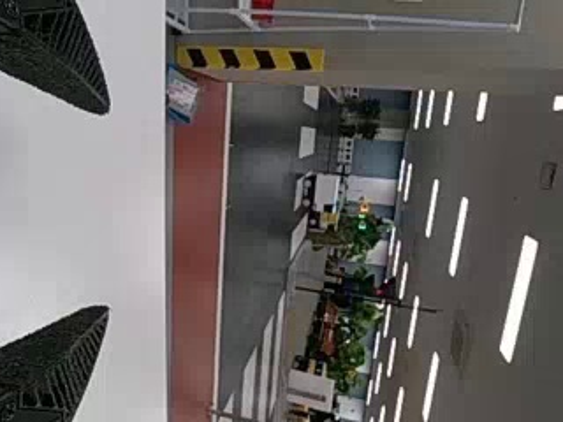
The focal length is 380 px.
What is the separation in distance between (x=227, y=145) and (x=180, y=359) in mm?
1626

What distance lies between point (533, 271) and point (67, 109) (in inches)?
167.16

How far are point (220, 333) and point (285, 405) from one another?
4781 millimetres

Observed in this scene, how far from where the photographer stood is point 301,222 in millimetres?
7455

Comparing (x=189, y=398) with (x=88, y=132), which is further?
(x=189, y=398)

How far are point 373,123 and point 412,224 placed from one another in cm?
291.7

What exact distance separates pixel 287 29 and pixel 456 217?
5749 mm

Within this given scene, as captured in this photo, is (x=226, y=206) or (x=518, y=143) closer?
(x=226, y=206)

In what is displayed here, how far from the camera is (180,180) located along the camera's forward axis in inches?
89.28

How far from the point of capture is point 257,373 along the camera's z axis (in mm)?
5016

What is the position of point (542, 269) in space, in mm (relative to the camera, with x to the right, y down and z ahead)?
(2318, 525, 3495)

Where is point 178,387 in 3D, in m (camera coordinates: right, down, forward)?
(-0.718, 1.232, 2.610)

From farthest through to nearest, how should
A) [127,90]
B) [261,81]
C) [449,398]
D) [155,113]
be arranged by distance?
[449,398] > [261,81] > [155,113] > [127,90]

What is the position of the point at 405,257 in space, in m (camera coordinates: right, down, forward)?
(2.992, 1.132, 9.416)

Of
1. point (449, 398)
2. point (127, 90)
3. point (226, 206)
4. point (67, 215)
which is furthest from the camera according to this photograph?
point (449, 398)

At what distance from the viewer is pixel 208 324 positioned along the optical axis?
3.062 meters

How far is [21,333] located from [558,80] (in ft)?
7.638

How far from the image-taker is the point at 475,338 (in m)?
4.962

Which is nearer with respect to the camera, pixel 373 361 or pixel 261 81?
pixel 261 81

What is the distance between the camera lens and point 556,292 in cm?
322.1

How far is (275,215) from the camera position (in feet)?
16.570

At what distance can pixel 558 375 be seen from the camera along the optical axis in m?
3.066

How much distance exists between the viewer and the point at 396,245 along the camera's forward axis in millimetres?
9525
